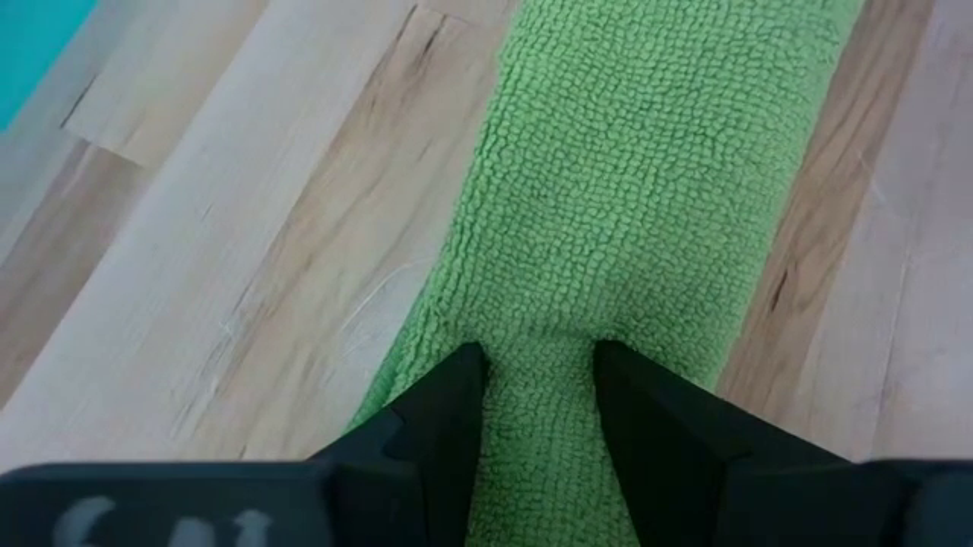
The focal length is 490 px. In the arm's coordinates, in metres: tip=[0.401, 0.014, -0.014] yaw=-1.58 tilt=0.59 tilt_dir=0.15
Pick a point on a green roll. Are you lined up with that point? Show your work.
Green roll: at (540, 328)
Spot straight below the gripper: (536, 364)
Gap right in the picture ≈ 0.002 m
Gap up in the picture ≈ 0.006 m
Picture right, in the arm's axes = (cos(yaw), sin(yaw)) = (cos(-1.58), sin(-1.58)) = (-0.009, -1.000)
Picture up, in the arm's axes = (-sin(yaw), cos(yaw)) = (1.000, -0.009)
Move = gap right × picture right + gap up × picture up = 0.002 × (-0.009, -1.000) + 0.006 × (1.000, -0.009) = (0.006, -0.002) m
Goal = tip + move = (0.401, 0.014) + (0.006, -0.002) = (0.407, 0.012) m
Length of the move = √(0.006² + (-0.002)²) = 0.006 m
Lined up (within 0.02 m)? 0.006 < 0.02, so yes
